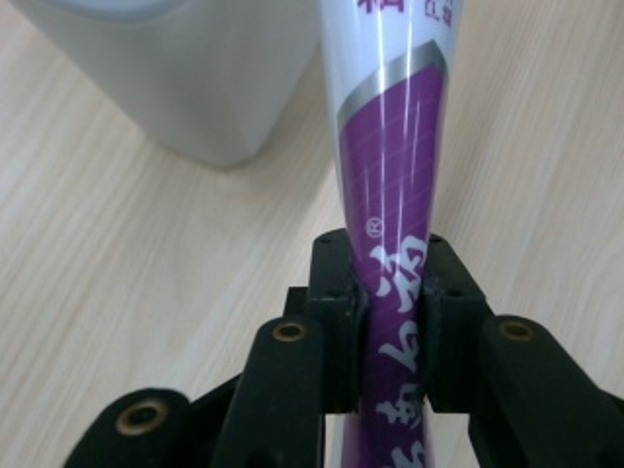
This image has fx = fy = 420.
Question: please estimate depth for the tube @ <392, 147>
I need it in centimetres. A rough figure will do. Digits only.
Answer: 8

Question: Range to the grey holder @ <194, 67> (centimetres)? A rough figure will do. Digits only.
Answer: 14

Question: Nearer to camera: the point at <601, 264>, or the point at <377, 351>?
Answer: point at <377, 351>

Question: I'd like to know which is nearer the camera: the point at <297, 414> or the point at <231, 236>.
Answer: point at <297, 414>

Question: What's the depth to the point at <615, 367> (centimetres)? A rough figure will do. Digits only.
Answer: 19

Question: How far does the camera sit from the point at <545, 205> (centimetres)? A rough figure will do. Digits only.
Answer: 21

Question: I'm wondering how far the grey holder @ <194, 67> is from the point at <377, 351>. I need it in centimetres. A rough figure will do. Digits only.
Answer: 11

